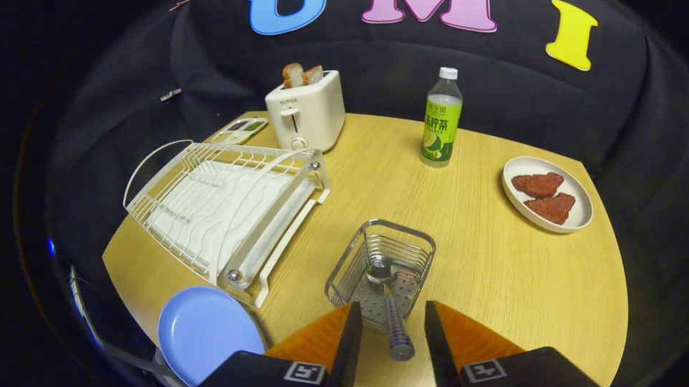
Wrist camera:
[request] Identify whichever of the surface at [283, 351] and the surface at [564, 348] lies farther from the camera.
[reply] The surface at [564, 348].
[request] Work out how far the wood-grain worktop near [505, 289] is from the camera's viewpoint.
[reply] 217 mm.
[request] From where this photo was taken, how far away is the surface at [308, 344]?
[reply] 88 mm.
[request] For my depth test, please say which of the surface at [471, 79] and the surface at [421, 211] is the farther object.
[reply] The surface at [471, 79].
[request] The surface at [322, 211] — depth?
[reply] 374 mm.
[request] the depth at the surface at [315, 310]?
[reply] 247 mm.
